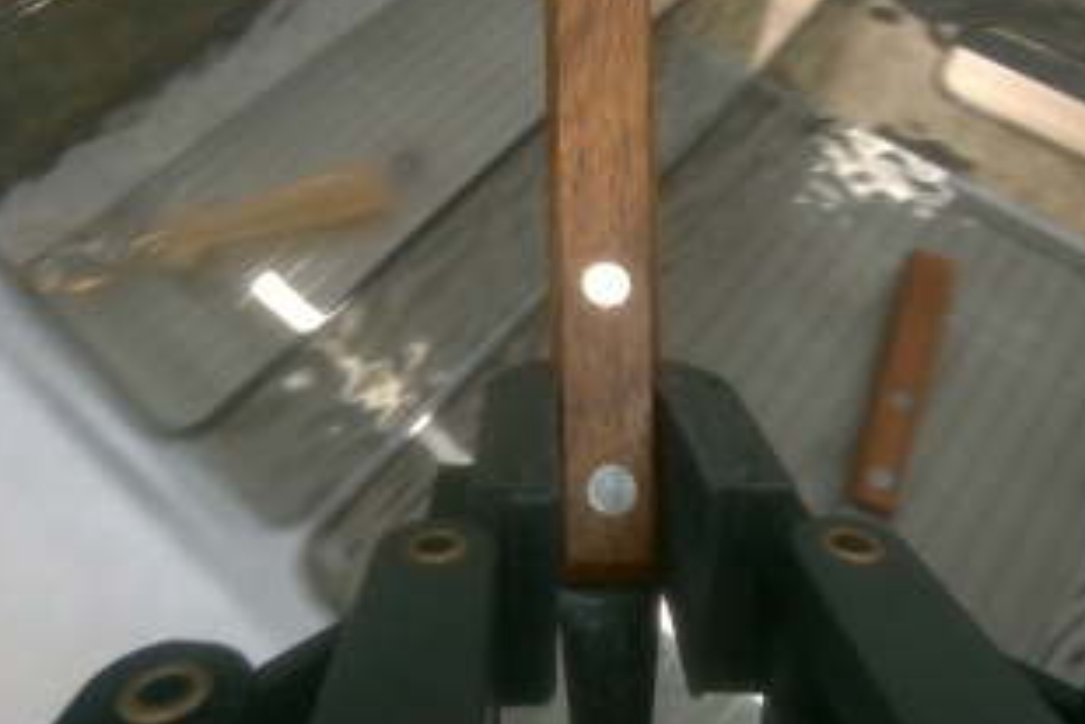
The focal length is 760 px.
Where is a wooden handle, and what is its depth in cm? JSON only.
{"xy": [600, 110], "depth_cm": 9.1}
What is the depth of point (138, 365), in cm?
25.4
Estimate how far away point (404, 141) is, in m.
0.299
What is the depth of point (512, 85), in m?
0.313
